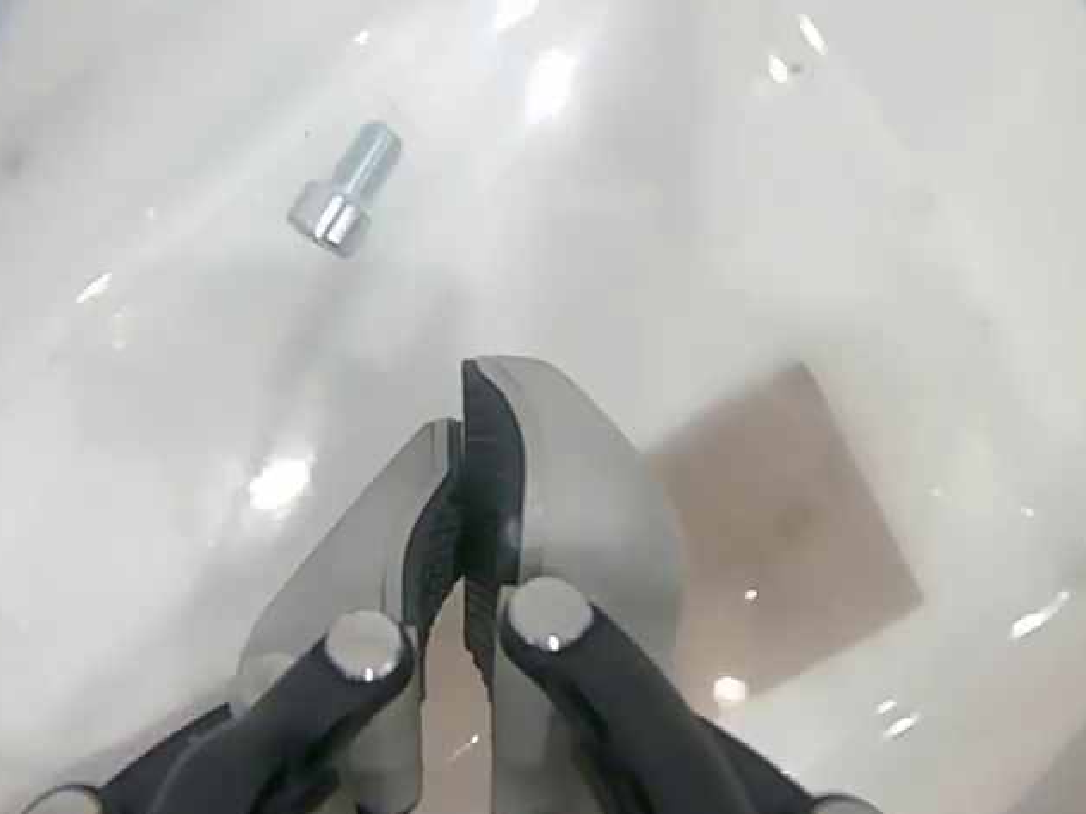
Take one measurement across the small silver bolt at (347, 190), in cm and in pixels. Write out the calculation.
Actual size: about 2.3 cm
Opposite edges: (315, 242), (388, 126)
Apparent size = sqrt((388 - 315)^2 + (242 - 126)^2) = 137 px
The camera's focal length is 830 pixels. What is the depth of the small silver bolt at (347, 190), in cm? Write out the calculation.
Distance = focal length * actual size / apparent size = 830 * 2.3 / 137 = 13.9 cm
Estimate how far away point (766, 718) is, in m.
0.17
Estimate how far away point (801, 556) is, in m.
0.16
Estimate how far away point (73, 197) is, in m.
0.14
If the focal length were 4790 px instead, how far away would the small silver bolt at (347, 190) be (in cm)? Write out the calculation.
Distance = focal length * actual size / apparent size = 4790 * 2.3 / 137 = 80.4 cm
